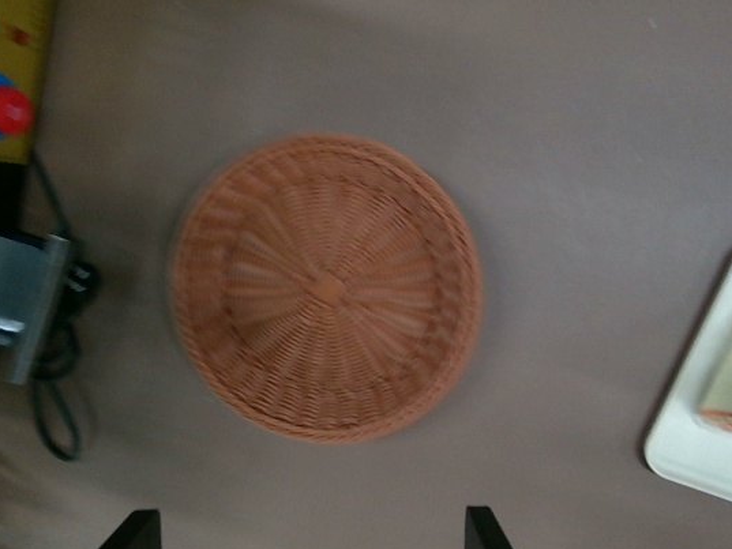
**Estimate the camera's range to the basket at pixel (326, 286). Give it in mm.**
537 mm

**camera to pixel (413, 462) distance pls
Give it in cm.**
56.8 cm

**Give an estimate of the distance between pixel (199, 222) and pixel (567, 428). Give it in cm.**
42.9 cm

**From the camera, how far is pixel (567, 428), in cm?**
54.6 cm

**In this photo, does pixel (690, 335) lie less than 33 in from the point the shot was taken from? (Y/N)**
Y

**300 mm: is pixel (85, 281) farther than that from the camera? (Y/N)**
Y

